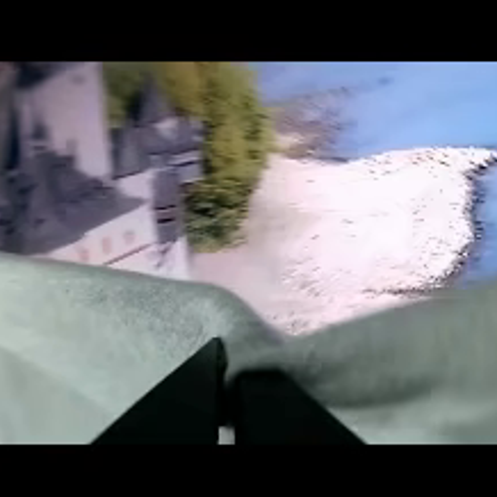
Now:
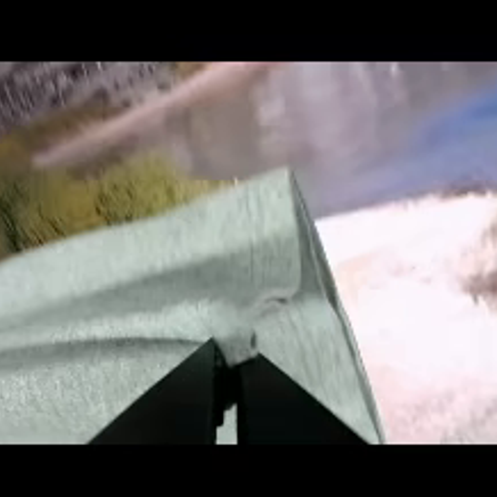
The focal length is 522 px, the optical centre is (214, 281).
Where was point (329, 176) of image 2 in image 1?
out of view
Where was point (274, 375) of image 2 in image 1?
on the gripper
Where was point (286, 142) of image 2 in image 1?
out of view
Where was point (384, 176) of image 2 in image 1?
out of view
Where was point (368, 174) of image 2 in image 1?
out of view
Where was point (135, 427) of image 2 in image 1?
on the gripper
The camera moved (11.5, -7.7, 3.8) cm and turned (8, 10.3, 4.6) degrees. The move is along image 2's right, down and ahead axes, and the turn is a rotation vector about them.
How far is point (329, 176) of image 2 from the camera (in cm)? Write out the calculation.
Same point in image 1: out of view, so can't triangulate
Depth by eye ≈ 28.4 cm
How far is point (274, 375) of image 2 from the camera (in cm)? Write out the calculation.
Same point in image 1: it moves with the camera, so can't triangulate
Depth by eye ≈ 13.3 cm
